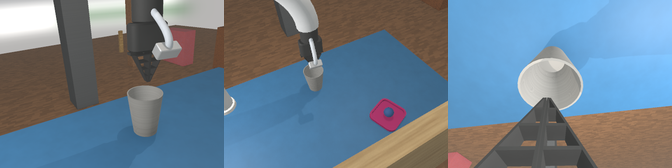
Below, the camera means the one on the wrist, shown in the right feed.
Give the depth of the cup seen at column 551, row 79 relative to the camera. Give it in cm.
Approximately 22.1 centimetres.

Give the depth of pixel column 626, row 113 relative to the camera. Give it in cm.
Approximately 129.8 centimetres.

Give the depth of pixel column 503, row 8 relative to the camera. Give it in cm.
Approximately 17.6 centimetres.

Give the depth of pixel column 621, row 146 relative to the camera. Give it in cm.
Approximately 177.9 centimetres.

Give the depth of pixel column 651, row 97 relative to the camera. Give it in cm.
Approximately 30.6 centimetres.

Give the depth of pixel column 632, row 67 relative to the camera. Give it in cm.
Approximately 24.8 centimetres.

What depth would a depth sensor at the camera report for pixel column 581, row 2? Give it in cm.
Approximately 17.5 centimetres.

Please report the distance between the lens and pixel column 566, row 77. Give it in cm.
Approximately 20.3 centimetres.

